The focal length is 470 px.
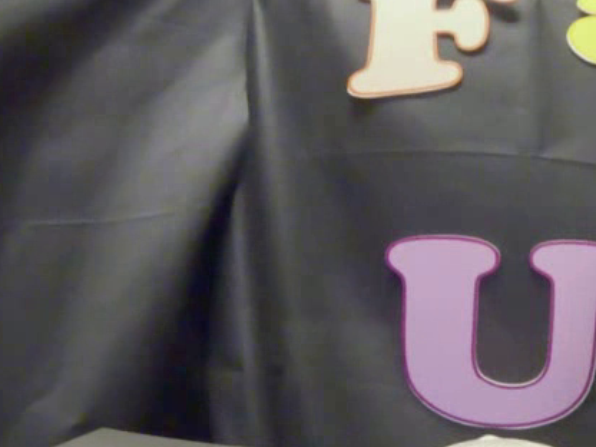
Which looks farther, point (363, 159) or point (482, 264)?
point (363, 159)

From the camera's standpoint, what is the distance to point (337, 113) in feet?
2.277

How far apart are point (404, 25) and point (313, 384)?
65.3cm

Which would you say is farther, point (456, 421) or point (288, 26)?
point (288, 26)

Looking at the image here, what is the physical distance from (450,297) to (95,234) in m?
0.460

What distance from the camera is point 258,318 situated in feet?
2.002

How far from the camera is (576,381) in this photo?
502 millimetres

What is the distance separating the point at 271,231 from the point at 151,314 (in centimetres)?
22.1

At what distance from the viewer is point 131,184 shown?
1.791 feet

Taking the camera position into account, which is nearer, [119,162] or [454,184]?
[119,162]

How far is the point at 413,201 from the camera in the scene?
24.90 inches

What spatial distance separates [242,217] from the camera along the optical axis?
25.27 inches

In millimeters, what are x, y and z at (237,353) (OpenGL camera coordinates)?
(-83, -181, -582)

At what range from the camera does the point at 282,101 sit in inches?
28.28

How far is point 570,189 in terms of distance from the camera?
1.852 feet

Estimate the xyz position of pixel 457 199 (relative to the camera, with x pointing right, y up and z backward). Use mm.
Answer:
(211, 41, -612)

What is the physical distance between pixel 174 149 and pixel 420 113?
0.340 metres

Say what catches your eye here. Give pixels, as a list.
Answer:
- black cloth wall [46, 217]
